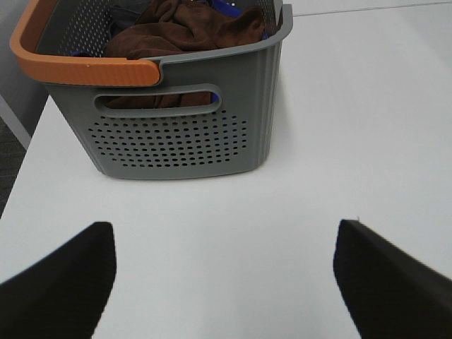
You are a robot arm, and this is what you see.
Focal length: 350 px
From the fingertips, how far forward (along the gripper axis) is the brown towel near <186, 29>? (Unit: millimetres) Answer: 418 millimetres.
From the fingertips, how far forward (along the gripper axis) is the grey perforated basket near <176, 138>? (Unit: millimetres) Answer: 258 millimetres.
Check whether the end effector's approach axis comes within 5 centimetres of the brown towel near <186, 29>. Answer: No.
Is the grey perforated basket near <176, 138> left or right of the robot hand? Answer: Left.
